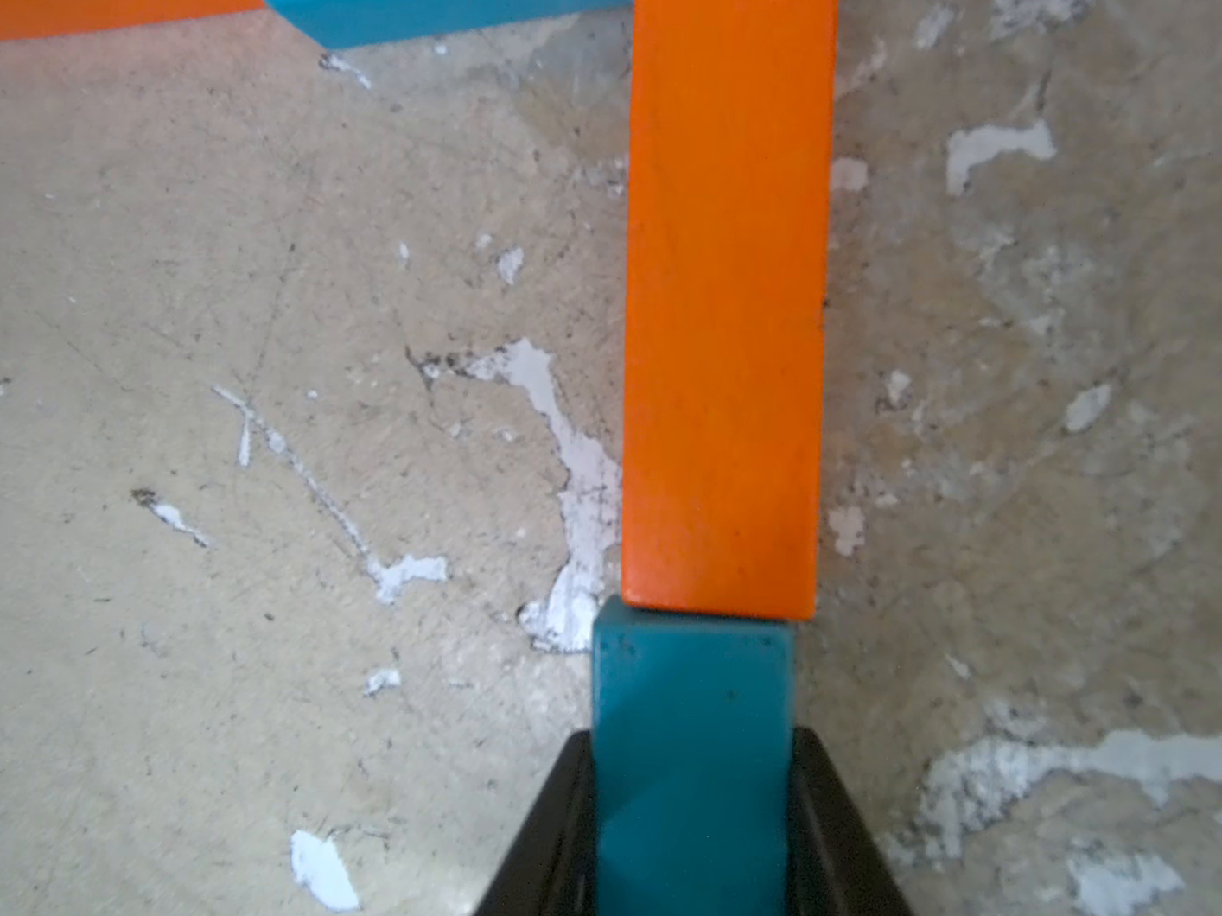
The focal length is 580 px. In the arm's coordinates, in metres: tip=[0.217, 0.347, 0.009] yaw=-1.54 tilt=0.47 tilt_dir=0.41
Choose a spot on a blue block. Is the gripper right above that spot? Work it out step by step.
Blue block: at (692, 677)
Going straight down, the gripper lands at: (687, 765)
Gap right in the picture: about 0.003 m
Gap up in the picture: about 0.018 m
Picture right, in the arm's axes = (cos(yaw), sin(yaw)) = (cos(-1.54), sin(-1.54)) = (0.031, -1.000)
Picture up, in the arm's axes = (-sin(yaw), cos(yaw)) = (1.000, 0.031)
Move = gap right * picture right + gap up * picture up = 0.003 * (0.031, -1.000) + 0.018 * (1.000, 0.031) = (0.018, -0.002) m
Target = tip + move = (0.217, 0.347) + (0.018, -0.002) = (0.235, 0.345) m
Length of the move = sqrt(0.018^2 + (-0.002)^2) = 0.018 m
Lined up (within 0.02 m)? 0.018 < 0.02, so yes
